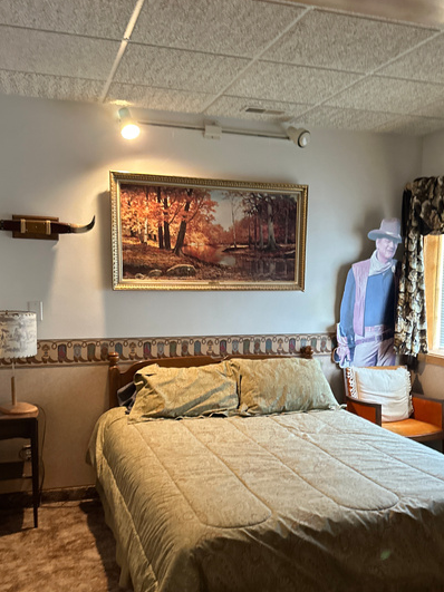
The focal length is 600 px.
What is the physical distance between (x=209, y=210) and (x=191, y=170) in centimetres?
29

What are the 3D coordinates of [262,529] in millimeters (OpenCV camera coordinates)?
(145, 832, 2104)

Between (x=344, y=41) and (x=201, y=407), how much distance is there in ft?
6.94

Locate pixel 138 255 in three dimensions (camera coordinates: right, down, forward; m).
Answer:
(-0.53, -0.26, 3.98)

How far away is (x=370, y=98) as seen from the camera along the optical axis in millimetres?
3594

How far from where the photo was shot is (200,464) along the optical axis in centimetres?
273

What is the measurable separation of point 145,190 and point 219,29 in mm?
1488

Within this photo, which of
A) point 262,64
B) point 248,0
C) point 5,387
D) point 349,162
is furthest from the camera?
point 349,162

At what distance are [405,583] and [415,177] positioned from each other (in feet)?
10.6

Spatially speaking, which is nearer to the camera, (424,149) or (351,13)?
(351,13)

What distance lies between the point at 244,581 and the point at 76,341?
2.24 meters

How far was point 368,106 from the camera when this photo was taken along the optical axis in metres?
3.77

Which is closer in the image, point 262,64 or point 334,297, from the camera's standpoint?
point 262,64

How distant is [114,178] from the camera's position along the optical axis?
390 centimetres

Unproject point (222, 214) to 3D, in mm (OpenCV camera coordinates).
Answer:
(7, -549, 4147)

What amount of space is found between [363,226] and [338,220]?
0.21 meters

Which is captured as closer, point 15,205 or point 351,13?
point 351,13

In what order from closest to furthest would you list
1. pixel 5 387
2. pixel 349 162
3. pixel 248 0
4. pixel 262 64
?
pixel 248 0, pixel 262 64, pixel 5 387, pixel 349 162

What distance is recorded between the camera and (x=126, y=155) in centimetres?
397

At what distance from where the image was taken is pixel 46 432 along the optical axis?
383 cm

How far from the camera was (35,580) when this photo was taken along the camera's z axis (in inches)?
113

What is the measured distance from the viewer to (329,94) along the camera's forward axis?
3.54 m

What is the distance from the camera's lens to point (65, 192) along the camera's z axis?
3.86 m
